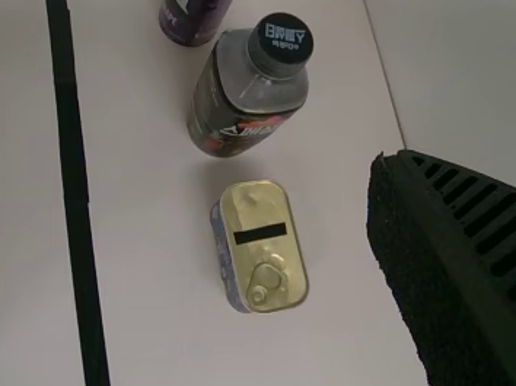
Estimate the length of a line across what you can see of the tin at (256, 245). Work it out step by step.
Actual size ≈ 9.8 cm
Endpoints: (241, 183), (273, 310)
Size in the image = √((273 − 241)² + (310 − 183)²) = 131 px
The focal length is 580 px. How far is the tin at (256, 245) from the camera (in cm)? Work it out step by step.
Distance = focal length × actual size / size in the image = 580 × 9.8 / 131 = 43.4 cm
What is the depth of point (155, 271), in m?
0.457
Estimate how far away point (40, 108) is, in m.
0.480
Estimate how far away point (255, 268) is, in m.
0.432
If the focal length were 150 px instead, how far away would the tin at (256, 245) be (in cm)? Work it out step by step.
Distance = focal length × actual size / size in the image = 150 × 9.8 / 131 = 11.2 cm
